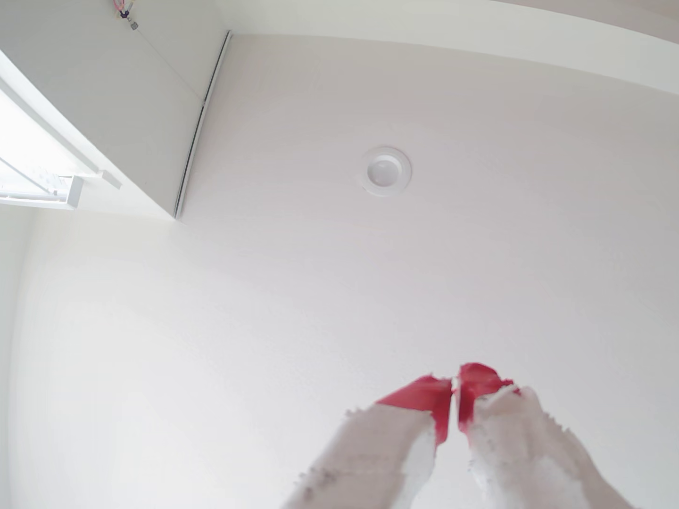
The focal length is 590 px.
How far away from the viewer does the spot at pixel (392,334) sit?

Roughly 4.9 ft.

Taking depth into account, what's the distance between the spot at pixel (165,231) and the spot at pixel (510,364)?

The distance is about 3.5 ft.

Is the separation between the spot at pixel (510,364) and the camera under 9.6 ft?

Yep

Tell me the distance from the viewpoint to the spot at pixel (50,480).

It's about 5.1 ft away.

